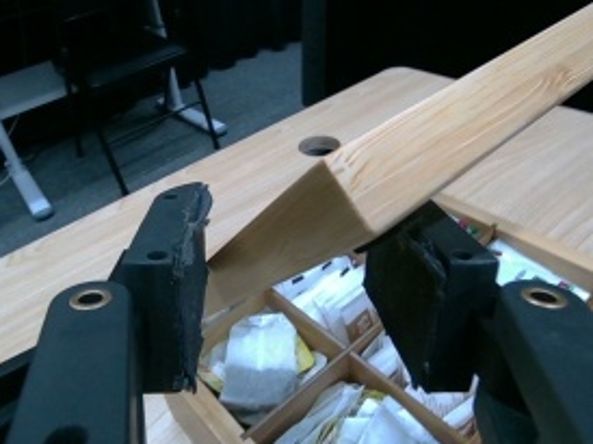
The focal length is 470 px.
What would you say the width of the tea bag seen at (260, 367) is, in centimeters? 3.7 cm.
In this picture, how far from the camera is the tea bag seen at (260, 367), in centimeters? 25.2 cm.
